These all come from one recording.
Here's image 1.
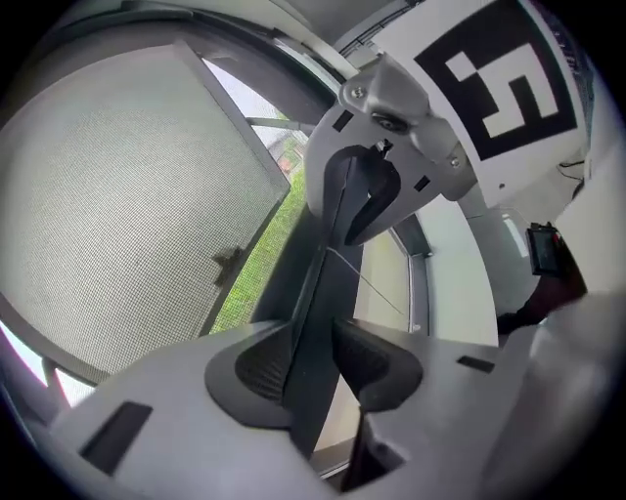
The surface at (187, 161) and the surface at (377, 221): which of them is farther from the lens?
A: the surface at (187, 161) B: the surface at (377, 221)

A

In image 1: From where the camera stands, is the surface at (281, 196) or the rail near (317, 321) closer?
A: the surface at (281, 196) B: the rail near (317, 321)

B

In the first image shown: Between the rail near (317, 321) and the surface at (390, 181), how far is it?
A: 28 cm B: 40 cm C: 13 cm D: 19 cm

C

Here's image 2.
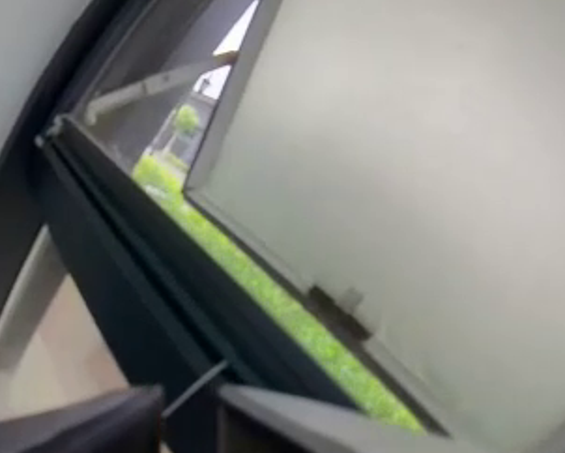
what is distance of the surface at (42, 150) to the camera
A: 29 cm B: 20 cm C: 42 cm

A

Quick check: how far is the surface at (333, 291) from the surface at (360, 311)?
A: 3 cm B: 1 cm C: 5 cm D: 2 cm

C

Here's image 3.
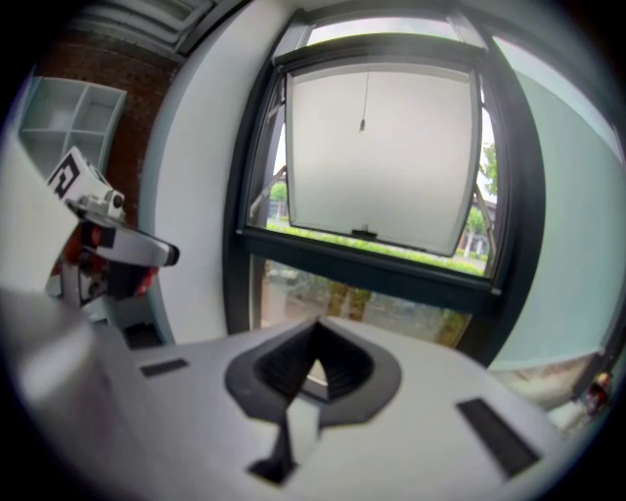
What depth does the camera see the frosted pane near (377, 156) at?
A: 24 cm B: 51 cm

B

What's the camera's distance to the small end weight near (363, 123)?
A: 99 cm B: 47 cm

B

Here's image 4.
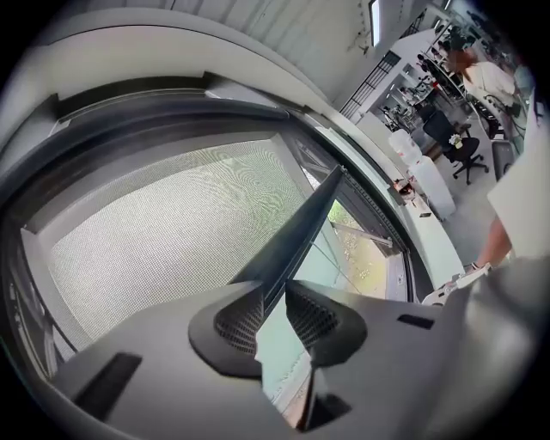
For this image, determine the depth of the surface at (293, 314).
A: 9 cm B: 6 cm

A

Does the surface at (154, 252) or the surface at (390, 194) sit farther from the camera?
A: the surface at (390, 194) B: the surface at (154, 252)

A

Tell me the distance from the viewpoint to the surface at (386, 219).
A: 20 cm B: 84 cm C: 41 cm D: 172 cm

C

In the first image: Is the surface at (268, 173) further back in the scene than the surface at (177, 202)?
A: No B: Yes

B

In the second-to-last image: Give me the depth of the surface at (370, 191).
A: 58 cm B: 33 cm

A

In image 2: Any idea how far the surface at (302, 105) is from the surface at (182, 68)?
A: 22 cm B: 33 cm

A

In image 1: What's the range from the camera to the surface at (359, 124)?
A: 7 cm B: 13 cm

A

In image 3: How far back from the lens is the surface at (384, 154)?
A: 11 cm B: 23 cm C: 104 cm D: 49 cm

D

